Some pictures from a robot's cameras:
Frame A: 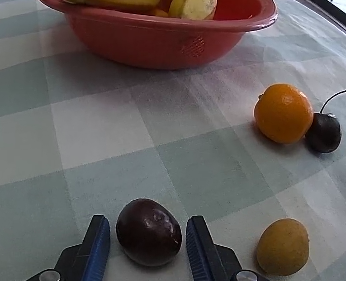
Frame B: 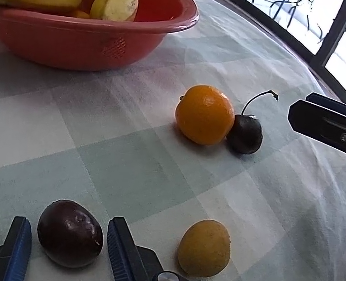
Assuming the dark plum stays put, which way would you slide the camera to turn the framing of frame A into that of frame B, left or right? Right
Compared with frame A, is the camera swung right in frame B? Yes
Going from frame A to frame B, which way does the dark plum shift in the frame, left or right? Left
